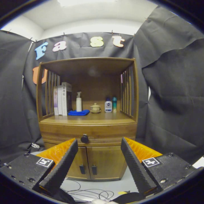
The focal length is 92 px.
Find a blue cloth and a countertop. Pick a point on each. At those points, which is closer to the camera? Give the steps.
Blue cloth: pixel (78, 112), depth ~ 68.3 cm
Countertop: pixel (98, 117), depth ~ 60.1 cm
Depths: 60.1 < 68.3
Closer to the camera: countertop
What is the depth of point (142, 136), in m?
1.10
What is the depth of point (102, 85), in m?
0.81
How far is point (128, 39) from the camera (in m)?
1.16
